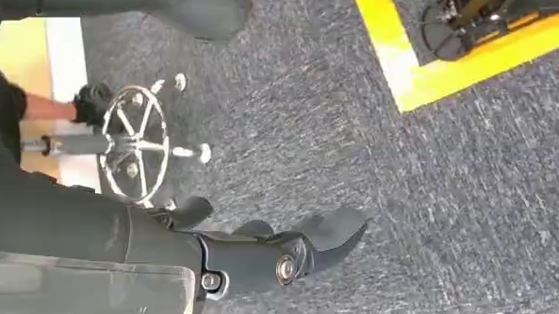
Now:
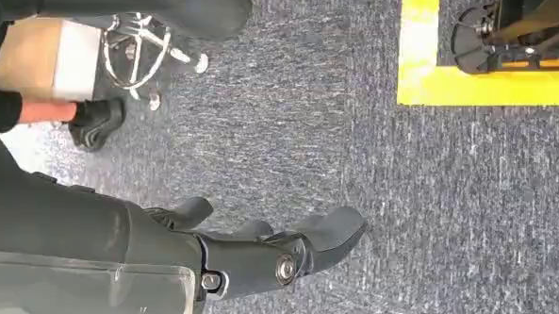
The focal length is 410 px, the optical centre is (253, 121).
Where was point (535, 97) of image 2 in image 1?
[519, 56]
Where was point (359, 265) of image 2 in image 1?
[434, 281]
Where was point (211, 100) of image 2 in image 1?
[225, 183]
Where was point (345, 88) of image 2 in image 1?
[347, 119]
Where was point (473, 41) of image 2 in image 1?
[443, 32]
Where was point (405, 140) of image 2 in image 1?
[423, 142]
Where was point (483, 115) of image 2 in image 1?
[481, 91]
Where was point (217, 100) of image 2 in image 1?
[231, 181]
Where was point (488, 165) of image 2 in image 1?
[508, 131]
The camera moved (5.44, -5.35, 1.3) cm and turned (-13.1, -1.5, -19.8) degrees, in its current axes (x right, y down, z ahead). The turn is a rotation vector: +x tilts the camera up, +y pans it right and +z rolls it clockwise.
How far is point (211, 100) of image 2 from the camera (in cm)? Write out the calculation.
In image 1: (225, 183)
Lens distortion: small
Without the rotation = (225, 183) rotated by (13.1, 1.5, 19.8) degrees = (233, 79)
Disparity in x = 233 - 211 = 22 px
Pixels from centre = 233 - 253 = -20 px
Depth = (focal length * move right - pixels from centre * move ahead) / disparity = (410 * 5.44 - (-20) * 1.3) / 22 = (2230.4 - (-26)) / 22 = 2256.4 / 22 = 102.6 cm
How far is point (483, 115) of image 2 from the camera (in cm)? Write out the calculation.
In image 1: (481, 91)
Lens distortion: small
Without the rotation = (481, 91) rotated by (13.1, 1.5, 19.8) degrees = (513, 80)
Disparity in y = 80 - 115 = -35 px
Pixels from centre = 80 - 121 = -41 px
Depth = (focal length * move down - pixels from centre * move ahead) / disparity = (410 * (-5.35) - (-41) * 1.3) / (-35) = (-2193.5 - (-53.3)) / (-35) = -2140.2 / (-35) = 61.1 cm
